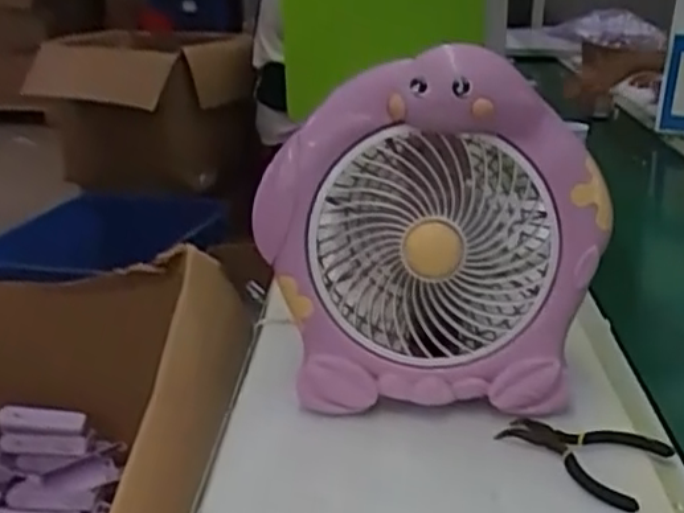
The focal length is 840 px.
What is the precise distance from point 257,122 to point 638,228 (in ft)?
5.074

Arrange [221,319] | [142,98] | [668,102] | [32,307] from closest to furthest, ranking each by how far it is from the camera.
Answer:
1. [221,319]
2. [32,307]
3. [668,102]
4. [142,98]

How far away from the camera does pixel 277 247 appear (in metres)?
0.665

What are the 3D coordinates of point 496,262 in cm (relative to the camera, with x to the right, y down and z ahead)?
(11.9, 0.5, 63.6)

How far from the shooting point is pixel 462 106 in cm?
60.9

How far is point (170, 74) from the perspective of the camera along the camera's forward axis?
2770mm

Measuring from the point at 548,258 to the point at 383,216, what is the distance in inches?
5.67

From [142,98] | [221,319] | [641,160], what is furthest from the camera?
[142,98]

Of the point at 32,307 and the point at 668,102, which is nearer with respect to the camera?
the point at 32,307

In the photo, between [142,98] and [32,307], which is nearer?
[32,307]

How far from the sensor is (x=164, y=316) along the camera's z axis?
3.473ft

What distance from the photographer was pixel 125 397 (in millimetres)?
1110

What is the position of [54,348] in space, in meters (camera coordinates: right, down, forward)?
(-0.366, 0.118, 1.119)

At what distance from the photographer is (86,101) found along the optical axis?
273.0cm

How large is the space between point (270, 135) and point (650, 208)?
153.1 centimetres

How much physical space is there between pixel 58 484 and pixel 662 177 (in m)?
1.068

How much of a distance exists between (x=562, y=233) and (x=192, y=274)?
0.516m

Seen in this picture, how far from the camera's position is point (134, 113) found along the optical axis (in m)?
2.724

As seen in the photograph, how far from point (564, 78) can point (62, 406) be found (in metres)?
1.534

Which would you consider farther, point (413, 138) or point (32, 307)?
point (32, 307)

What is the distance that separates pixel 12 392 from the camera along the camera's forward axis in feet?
3.747

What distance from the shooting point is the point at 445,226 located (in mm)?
620

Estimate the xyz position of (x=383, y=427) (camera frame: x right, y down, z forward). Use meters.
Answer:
(0.032, 0.131, 0.643)
